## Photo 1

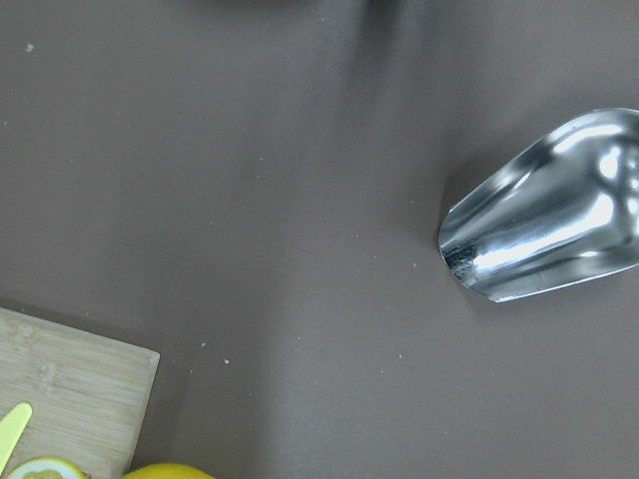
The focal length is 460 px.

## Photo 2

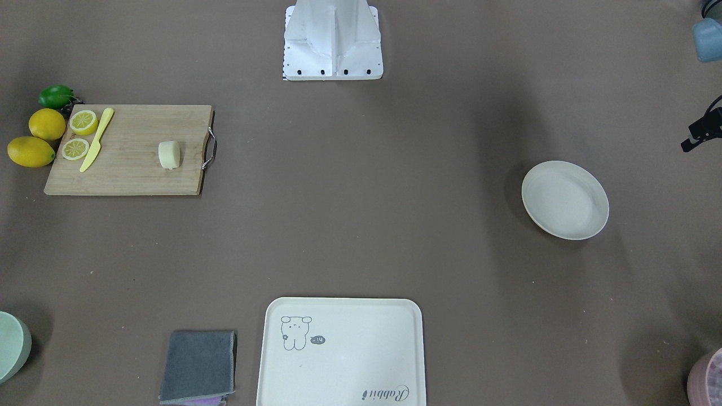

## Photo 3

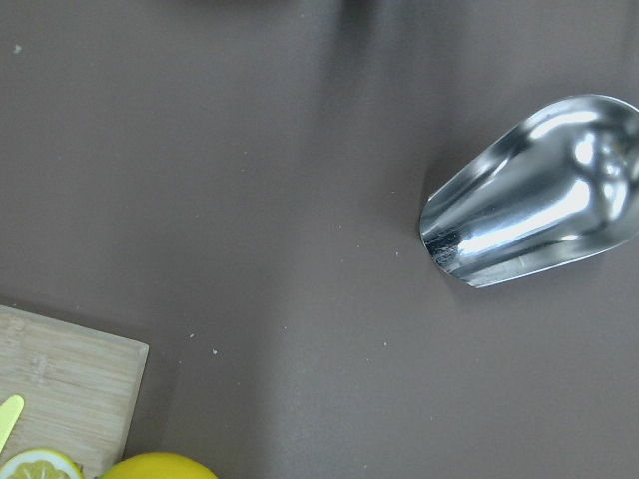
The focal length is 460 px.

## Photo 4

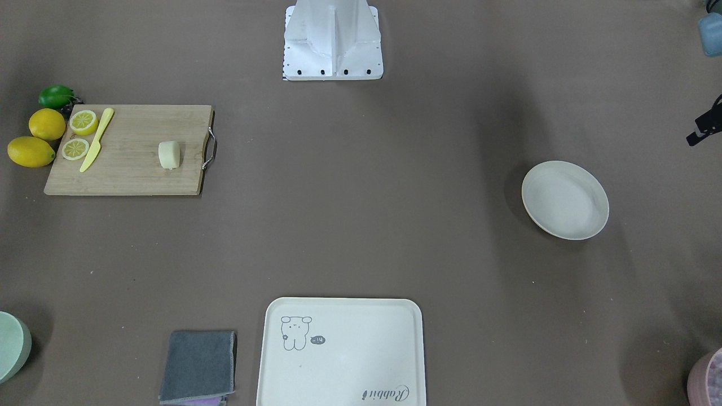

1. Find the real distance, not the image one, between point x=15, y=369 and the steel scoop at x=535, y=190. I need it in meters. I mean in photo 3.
Approx. 0.360m
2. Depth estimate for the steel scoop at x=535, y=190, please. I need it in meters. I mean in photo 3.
Approx. 0.296m
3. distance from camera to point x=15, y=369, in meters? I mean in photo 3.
Approx. 0.305m
